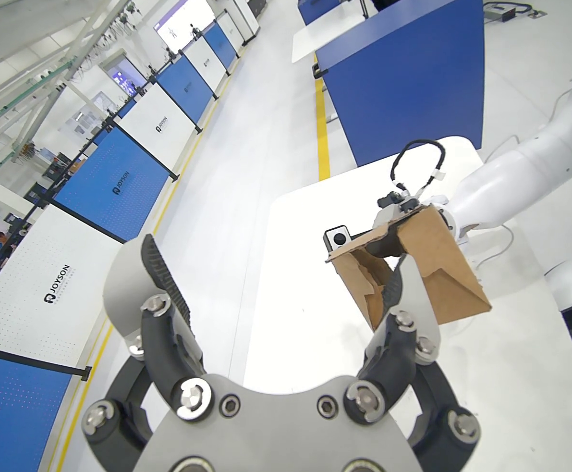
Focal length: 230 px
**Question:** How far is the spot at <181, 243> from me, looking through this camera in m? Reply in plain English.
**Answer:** It's about 2.45 m away.

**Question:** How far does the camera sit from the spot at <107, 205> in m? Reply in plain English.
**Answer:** The camera is 2.66 m from the spot at <107, 205>.

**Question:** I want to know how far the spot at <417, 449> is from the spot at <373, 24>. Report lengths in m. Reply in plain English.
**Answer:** About 1.41 m.

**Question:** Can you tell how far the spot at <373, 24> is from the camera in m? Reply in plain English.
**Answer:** Its depth is about 1.00 m.

